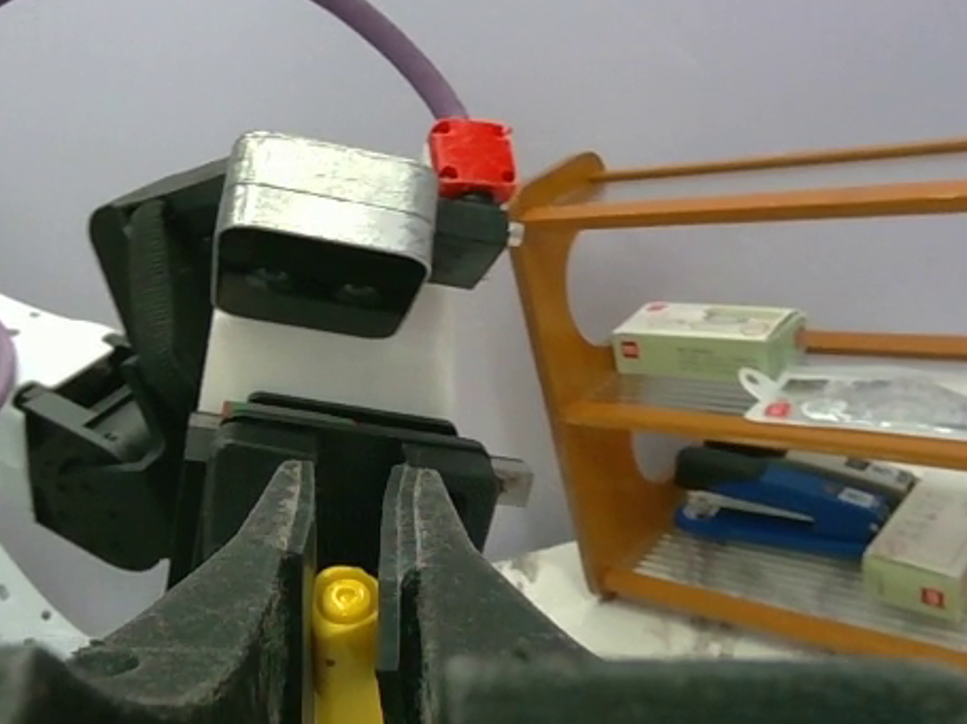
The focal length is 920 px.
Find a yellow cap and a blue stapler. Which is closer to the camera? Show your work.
Yellow cap: at (343, 614), depth ≈ 11.6 cm
Blue stapler: at (770, 502), depth ≈ 65.0 cm
Compare the depths: 11.6 < 65.0
Closer to the camera: yellow cap
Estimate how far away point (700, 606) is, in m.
0.61
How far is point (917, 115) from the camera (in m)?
0.70
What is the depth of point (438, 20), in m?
0.65
